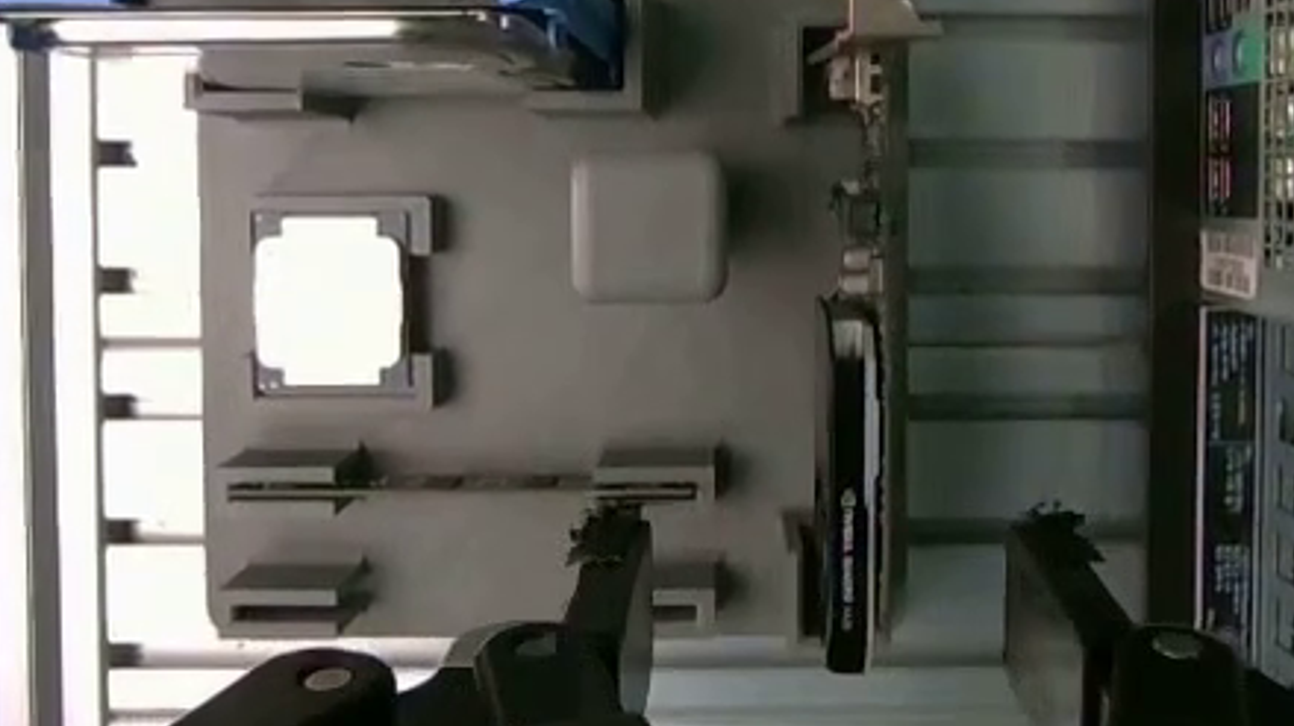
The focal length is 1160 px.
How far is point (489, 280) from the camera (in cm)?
35.7
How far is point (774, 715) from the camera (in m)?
0.367
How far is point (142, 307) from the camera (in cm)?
36.4
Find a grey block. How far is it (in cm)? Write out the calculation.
Location: (645, 210)
Endpoints: (572, 227), (724, 227)
Size in the image = 724 − 572 = 152 px
Real size ≈ 2.9 cm
Distance = focal length × real size / size in the image = 1160 × 2.9 / 152 = 22.1 cm
